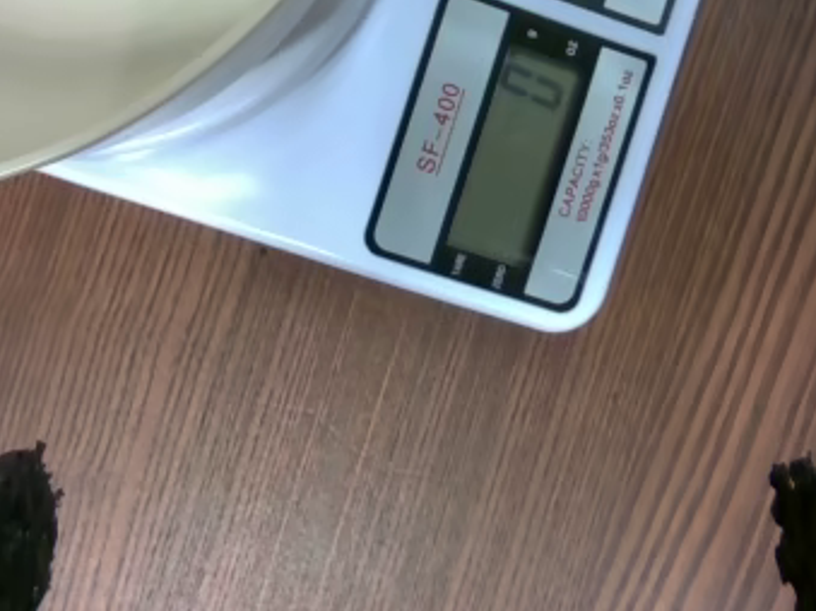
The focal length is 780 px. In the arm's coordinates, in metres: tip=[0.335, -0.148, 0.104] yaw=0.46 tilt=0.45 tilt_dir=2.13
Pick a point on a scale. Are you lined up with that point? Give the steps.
Scale: at (420, 152)
Going straight down, the gripper lands at: (453, 344)
Gap right in the image ≈ -0.008 m
Gap up in the image ≈ 0.050 m
Image right, in the arm's axes = (cos(yaw), sin(yaw)) = (cos(0.46), sin(0.46)) = (0.896, 0.444)
Image up, in the arm's axes = (-sin(yaw), cos(yaw)) = (-0.444, 0.896)
Move = gap right × image right + gap up × image up = -0.008 × (0.896, 0.444) + 0.050 × (-0.444, 0.896) = (-0.029, 0.041) m
Goal = tip + move = (0.335, -0.148) + (-0.029, 0.041) = (0.306, -0.107) m
Distance to move = √((-0.029)² + 0.041²) = 0.050 m
Lined up (within 0.02 m)? 0.050 ≥ 0.02, so no
